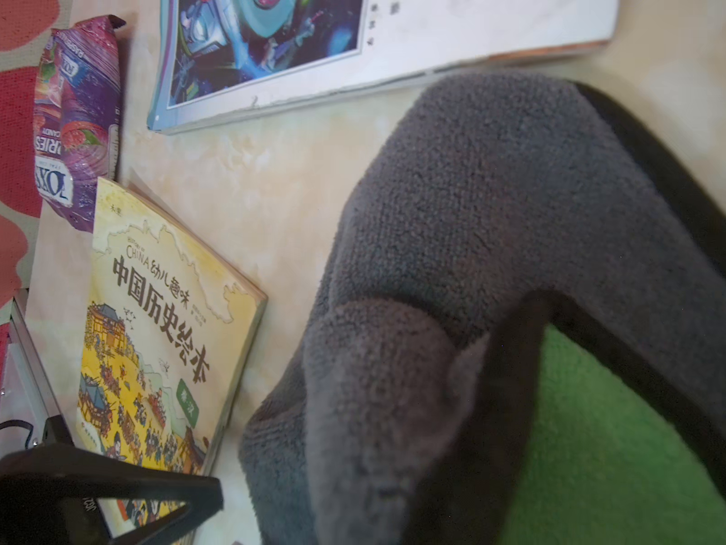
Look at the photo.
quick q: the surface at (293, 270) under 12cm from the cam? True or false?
False

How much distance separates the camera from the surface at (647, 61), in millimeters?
Approx. 76mm

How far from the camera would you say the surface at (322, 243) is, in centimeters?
Approx. 14.2cm

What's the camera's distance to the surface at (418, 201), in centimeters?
Approx. 7.9cm

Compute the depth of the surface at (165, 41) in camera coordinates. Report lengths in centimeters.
Approx. 21.7cm

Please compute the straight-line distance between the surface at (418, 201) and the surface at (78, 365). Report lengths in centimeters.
Approx. 38.9cm

